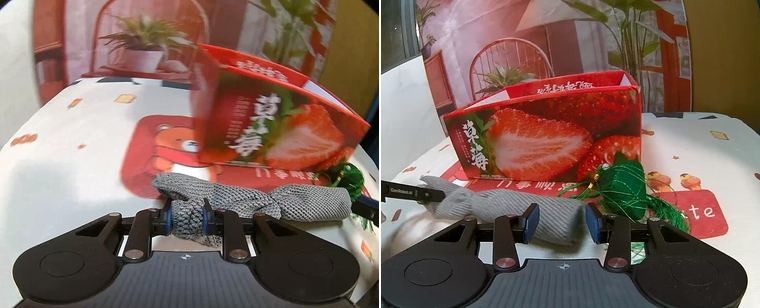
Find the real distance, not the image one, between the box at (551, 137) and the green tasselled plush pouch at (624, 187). 116 mm
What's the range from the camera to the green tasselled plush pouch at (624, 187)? 184 mm
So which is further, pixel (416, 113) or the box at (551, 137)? pixel (416, 113)
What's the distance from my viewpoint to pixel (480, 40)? 654 mm
